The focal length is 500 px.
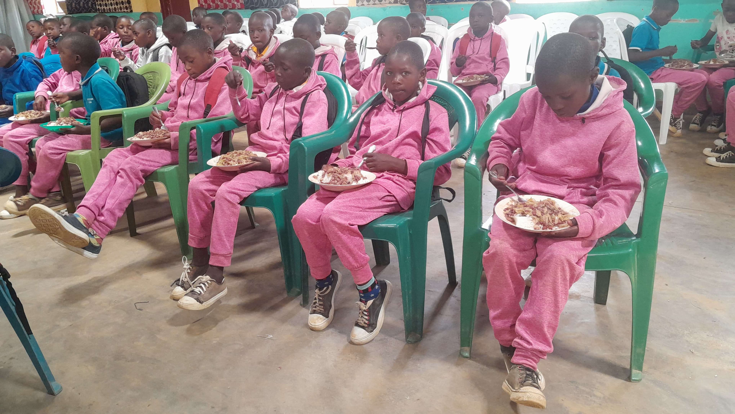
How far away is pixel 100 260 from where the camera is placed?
9.27 feet

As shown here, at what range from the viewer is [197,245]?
2.33 metres

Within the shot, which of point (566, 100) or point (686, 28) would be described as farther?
point (686, 28)

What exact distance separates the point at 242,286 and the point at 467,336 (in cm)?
118

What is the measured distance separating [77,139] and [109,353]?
1.94 metres

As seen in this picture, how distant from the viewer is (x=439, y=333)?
204cm

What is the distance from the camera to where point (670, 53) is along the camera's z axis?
4816mm

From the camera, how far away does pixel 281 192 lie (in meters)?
2.26

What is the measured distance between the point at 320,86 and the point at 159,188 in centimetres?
220

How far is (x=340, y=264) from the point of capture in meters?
2.70

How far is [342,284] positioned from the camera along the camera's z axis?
2.48m

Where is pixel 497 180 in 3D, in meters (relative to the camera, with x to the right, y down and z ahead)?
(0.47, -0.10, 1.78)

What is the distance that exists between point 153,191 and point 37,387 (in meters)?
2.27

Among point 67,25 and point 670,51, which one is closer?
point 670,51

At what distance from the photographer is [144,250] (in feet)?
9.66

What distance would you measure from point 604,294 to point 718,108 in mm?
3886

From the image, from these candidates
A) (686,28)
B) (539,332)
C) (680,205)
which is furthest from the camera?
(686,28)

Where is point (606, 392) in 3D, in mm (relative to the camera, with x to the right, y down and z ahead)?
(795, 615, 1659)

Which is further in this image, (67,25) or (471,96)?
(67,25)

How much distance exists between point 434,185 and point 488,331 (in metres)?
0.64

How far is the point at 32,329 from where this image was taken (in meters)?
2.19

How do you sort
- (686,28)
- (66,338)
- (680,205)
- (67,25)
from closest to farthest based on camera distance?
(66,338) → (680,205) → (686,28) → (67,25)

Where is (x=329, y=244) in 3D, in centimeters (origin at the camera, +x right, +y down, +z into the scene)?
(-16, 16, 206)
